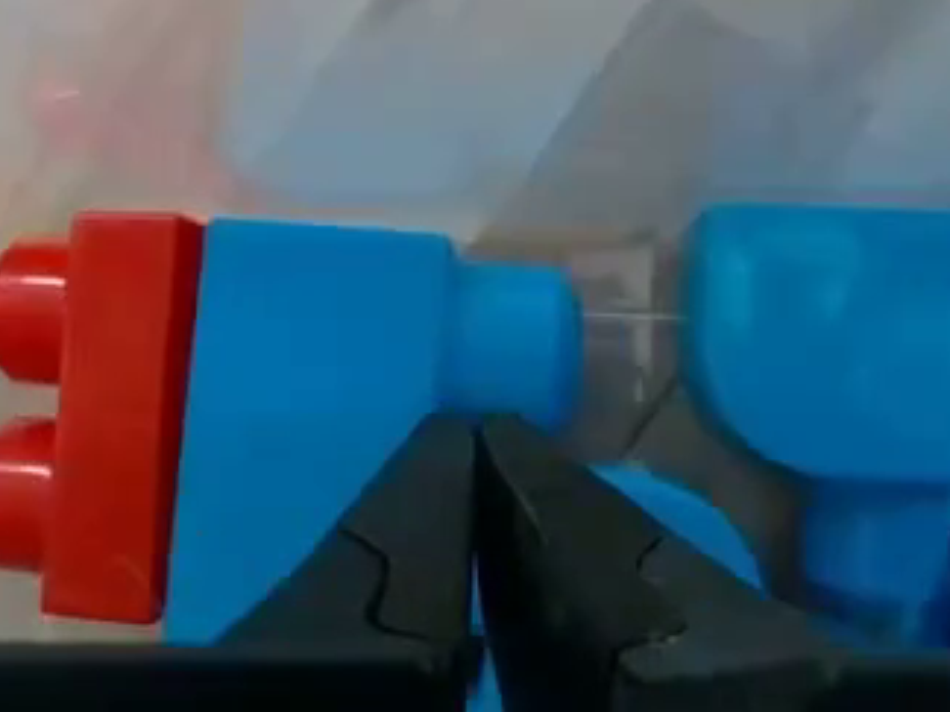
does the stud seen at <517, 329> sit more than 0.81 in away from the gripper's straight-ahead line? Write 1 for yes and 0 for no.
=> 0
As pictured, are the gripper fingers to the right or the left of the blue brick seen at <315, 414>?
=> Right.
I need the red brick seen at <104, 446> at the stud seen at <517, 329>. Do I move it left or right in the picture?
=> Right.
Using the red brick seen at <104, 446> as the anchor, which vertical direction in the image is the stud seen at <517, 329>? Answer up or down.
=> Up.
